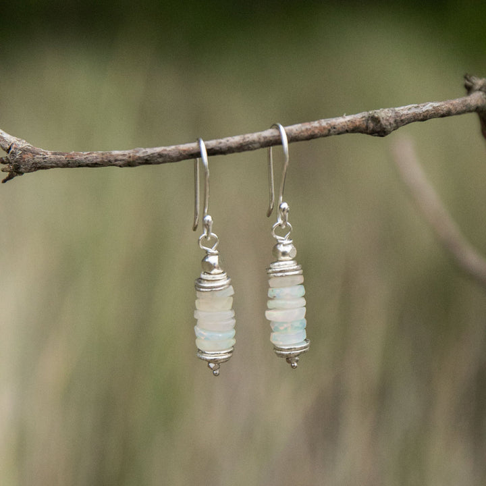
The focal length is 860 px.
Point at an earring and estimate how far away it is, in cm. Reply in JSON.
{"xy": [285, 277], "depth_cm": 13.5}
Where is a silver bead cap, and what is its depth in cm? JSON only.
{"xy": [291, 352], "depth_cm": 13.4}
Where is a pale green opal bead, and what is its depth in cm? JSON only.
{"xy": [213, 334], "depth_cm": 13.3}
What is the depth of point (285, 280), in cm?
13.5
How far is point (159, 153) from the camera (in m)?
0.11
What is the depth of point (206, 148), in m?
0.12
